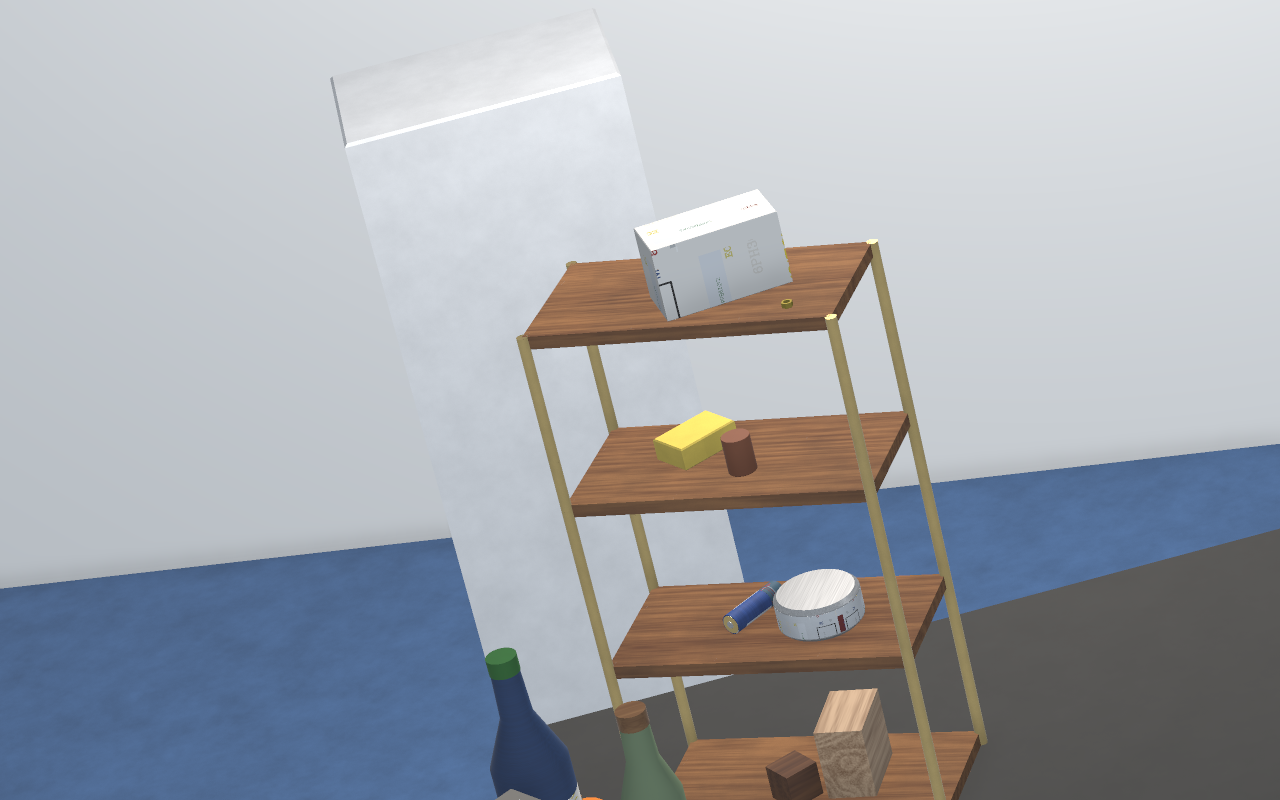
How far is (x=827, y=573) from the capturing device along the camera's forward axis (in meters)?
4.23

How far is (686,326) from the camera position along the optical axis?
4.02 meters

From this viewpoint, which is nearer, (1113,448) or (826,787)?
(826,787)

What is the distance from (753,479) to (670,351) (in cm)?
158.3

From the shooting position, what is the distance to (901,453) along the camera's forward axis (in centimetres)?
660.8

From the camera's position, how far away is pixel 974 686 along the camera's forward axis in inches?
169.27

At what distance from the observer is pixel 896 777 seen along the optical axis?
428.2 cm

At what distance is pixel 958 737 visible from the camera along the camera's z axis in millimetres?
4323

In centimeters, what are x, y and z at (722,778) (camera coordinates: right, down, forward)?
(8.2, 37.5, 435.3)

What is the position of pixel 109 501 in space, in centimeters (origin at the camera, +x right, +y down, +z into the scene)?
(-83.3, 15.9, 689.5)

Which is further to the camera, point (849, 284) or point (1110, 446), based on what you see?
point (1110, 446)

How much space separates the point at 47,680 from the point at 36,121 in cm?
85.1

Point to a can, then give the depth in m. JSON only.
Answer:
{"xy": [819, 605], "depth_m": 4.174}

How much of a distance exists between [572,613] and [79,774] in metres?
0.97

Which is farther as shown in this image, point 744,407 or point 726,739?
point 744,407

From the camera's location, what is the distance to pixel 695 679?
5895 millimetres

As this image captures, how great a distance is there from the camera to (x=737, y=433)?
4.12 m

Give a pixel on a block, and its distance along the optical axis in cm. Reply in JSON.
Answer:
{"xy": [794, 778], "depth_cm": 426.1}

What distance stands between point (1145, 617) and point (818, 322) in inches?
26.77
